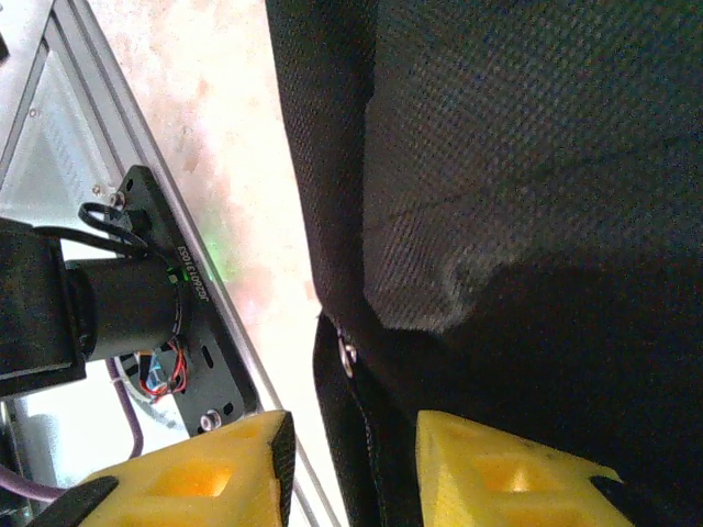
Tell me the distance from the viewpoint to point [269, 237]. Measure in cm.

24.9

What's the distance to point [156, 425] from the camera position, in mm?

336

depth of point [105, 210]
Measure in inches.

12.5

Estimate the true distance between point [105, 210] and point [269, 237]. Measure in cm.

15.5

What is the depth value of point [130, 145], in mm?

335

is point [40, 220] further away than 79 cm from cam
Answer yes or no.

No

